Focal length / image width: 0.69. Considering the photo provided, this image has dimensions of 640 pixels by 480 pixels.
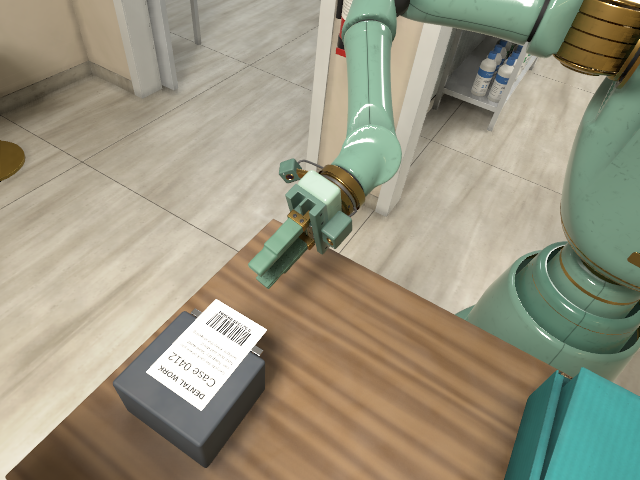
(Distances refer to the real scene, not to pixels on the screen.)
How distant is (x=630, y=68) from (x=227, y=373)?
64.2 cm

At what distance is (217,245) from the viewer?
174.1cm

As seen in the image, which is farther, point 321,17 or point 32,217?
point 32,217

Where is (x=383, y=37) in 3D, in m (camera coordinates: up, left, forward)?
(0.281, -0.088, 0.622)

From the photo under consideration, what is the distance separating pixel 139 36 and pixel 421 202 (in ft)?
5.16

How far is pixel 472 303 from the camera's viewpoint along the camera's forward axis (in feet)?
5.48

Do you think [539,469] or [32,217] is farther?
[32,217]

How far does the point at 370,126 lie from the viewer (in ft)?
1.83

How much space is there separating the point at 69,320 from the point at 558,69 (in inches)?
129.35

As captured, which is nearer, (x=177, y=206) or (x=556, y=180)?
(x=177, y=206)

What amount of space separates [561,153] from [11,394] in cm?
261.2

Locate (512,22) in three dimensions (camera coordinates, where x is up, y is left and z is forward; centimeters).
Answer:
(30.6, -27.1, 62.9)

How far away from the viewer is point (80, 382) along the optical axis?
133.5 centimetres

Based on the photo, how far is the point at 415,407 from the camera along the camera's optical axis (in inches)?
21.86

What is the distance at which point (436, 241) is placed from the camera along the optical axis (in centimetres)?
186.9

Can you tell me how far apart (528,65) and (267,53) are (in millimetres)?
1626

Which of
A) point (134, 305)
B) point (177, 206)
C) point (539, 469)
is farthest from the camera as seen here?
point (177, 206)

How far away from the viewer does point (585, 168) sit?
72.8 cm

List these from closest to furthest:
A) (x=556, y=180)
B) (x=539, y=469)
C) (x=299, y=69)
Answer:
(x=539, y=469) → (x=556, y=180) → (x=299, y=69)

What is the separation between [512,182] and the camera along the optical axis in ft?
7.18

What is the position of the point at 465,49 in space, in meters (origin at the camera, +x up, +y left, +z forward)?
(1.143, -0.873, 2.686)

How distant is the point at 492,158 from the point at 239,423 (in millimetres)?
2137

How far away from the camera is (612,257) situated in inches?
30.25
